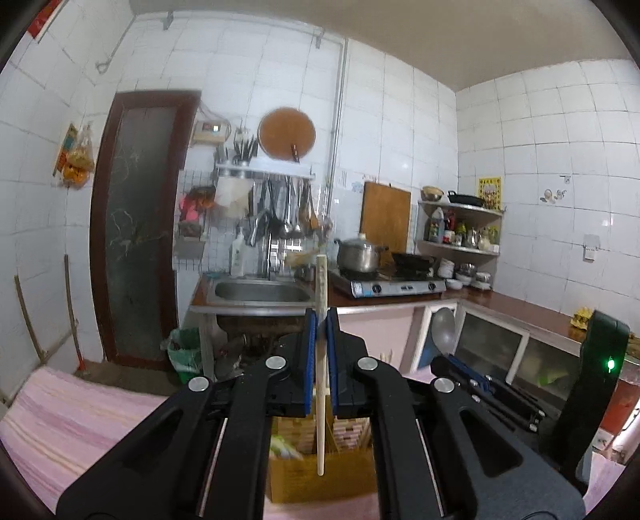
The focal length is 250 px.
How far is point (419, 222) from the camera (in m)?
1.92
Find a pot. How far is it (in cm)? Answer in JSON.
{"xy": [359, 255], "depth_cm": 128.5}
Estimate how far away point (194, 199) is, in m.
1.25
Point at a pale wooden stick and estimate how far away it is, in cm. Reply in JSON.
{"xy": [321, 261], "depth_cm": 13.9}
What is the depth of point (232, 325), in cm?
100.3
